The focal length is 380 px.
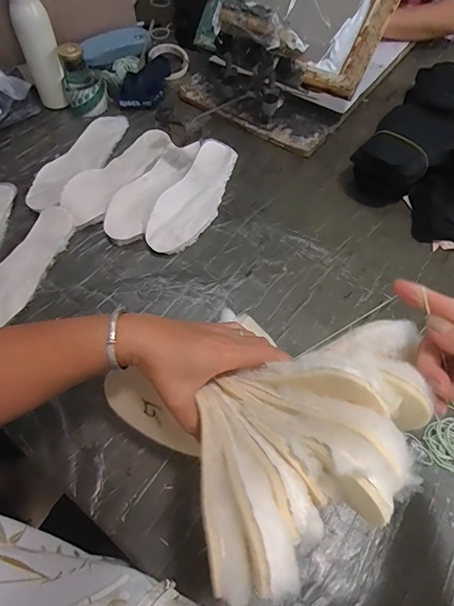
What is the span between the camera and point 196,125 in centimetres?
61.5

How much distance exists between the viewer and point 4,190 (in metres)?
0.672

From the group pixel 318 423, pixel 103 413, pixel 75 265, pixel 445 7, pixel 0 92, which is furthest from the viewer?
pixel 445 7

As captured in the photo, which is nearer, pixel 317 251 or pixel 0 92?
pixel 317 251

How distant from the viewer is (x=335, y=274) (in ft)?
1.936

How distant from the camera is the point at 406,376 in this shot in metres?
0.284

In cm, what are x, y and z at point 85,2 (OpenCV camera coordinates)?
(-26.9, -57.3, 71.3)

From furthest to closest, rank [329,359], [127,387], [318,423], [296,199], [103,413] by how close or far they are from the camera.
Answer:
[296,199] > [103,413] > [127,387] > [329,359] > [318,423]

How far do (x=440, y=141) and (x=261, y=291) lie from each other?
396 mm

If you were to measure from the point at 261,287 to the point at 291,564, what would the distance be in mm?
401

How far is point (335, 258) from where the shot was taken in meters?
0.605

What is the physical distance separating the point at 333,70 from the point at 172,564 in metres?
0.807

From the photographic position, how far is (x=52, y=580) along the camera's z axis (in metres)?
0.258

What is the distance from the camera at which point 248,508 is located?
231 millimetres

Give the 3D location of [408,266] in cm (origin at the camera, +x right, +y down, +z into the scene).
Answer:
(28.2, -5.7, 59.3)

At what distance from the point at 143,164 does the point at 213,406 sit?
529 mm

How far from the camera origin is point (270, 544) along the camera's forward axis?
0.715 ft

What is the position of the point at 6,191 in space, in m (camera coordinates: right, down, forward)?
(-0.392, -0.198, 0.669)

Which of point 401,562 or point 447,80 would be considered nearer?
point 401,562

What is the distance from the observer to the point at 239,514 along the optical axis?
23.4 centimetres

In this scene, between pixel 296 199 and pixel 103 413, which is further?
pixel 296 199

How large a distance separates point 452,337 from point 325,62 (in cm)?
63.3

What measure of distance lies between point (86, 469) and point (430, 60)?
1.076m
